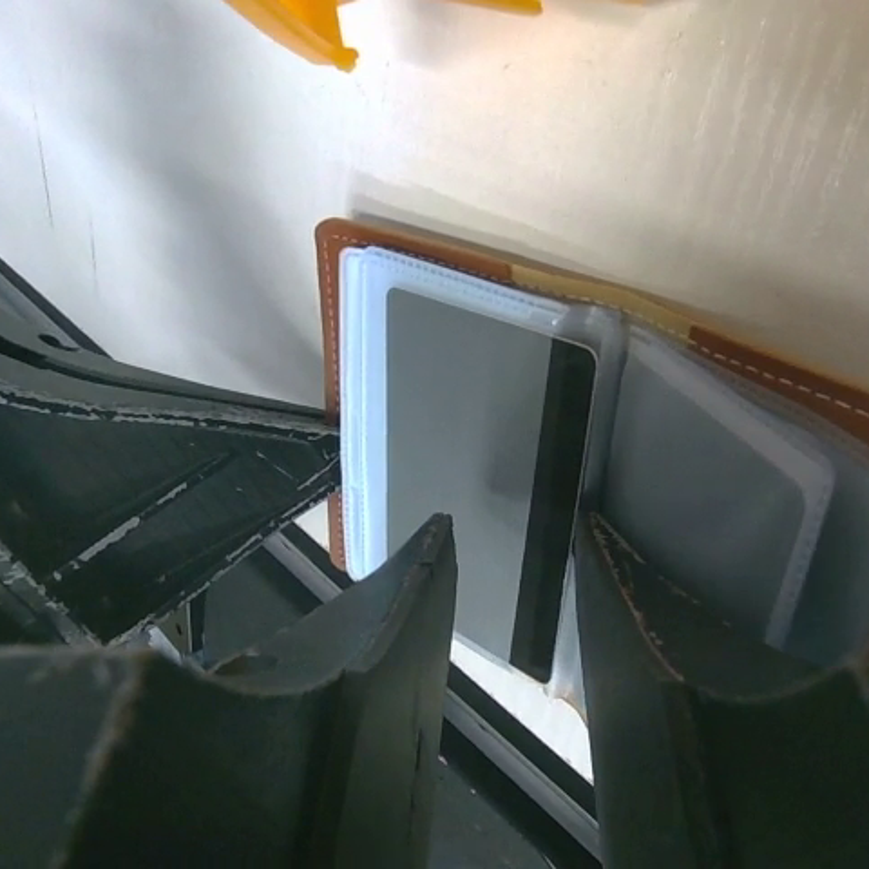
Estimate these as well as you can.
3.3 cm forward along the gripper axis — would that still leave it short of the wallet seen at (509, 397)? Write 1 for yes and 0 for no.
0
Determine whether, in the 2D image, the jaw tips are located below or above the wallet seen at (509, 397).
below
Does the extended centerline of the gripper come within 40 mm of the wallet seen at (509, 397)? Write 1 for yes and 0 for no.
1
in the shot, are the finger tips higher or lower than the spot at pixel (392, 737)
higher
